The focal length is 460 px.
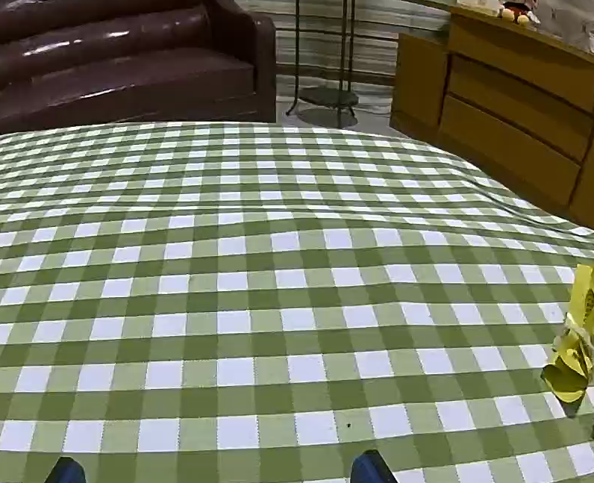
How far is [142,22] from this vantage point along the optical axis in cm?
182.6

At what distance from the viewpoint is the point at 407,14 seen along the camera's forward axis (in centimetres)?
197.9

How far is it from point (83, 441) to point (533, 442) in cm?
18.2

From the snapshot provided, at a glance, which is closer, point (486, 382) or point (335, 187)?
point (486, 382)

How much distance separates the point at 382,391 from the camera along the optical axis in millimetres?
177

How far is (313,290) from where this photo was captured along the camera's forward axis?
8.88 inches

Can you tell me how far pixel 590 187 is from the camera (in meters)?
1.309

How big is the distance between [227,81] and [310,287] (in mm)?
1644

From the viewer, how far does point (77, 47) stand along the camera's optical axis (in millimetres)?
1653

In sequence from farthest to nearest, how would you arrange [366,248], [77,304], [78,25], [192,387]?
[78,25]
[366,248]
[77,304]
[192,387]

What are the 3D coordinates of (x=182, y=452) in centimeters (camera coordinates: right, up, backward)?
(-4.0, -7.5, -14.7)

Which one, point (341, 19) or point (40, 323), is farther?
point (341, 19)

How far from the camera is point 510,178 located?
1617 mm

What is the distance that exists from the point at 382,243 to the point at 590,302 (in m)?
0.121

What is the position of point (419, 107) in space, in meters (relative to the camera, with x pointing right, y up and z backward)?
(0.547, 0.605, -1.921)

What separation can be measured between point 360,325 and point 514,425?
3.31 inches

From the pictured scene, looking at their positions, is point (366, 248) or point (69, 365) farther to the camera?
point (366, 248)

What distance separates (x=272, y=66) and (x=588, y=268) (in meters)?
1.730

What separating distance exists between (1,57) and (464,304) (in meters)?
1.982

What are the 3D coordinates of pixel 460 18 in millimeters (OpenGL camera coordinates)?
(647, 879, -1538)

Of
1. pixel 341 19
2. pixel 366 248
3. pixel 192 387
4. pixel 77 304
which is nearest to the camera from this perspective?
pixel 192 387

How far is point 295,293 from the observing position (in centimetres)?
22.4

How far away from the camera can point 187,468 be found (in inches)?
5.60
